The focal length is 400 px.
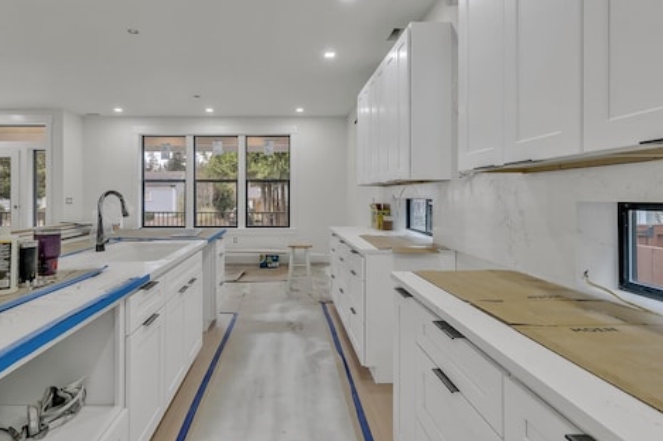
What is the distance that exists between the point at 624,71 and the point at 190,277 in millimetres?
2455

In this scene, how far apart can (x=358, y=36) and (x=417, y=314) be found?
3118 mm

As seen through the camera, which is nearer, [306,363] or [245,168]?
[306,363]

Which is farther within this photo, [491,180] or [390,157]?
[390,157]

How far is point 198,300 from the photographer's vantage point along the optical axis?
296cm

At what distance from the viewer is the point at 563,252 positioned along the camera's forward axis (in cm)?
171

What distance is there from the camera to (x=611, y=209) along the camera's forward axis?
1.57 meters

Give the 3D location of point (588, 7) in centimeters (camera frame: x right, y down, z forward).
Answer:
(67, -56, 108)

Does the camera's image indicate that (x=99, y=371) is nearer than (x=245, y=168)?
Yes

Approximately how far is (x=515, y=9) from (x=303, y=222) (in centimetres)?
651

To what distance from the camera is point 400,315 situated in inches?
70.9

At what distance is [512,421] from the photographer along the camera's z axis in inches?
37.2

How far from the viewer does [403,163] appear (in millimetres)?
2850

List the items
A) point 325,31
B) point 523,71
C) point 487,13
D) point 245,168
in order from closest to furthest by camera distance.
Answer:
point 523,71 → point 487,13 → point 325,31 → point 245,168

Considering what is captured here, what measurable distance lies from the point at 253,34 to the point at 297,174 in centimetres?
407

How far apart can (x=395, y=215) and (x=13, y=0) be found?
13.2 ft

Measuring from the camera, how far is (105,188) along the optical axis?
7505 mm

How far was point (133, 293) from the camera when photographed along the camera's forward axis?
161 centimetres

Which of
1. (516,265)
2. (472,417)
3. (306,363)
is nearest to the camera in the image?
(472,417)

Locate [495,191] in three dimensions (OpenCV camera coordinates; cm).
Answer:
(89, -16, 224)

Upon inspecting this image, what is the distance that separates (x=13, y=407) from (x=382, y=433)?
5.63ft

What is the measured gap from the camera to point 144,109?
270 inches

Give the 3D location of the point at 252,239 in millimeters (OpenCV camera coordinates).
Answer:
(-1574, 367, 7668)
